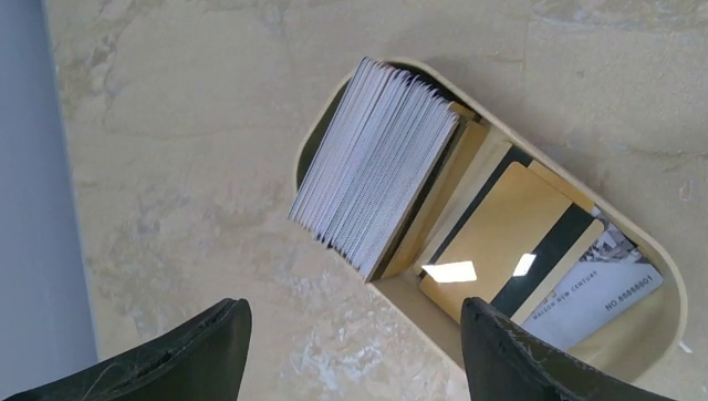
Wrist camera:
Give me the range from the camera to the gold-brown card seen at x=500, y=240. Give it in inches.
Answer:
~9.4 inches.
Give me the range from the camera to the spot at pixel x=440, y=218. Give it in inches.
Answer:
~10.1 inches.
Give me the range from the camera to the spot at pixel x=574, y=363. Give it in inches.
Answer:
~3.5 inches.
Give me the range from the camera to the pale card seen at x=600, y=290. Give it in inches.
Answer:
~8.6 inches.
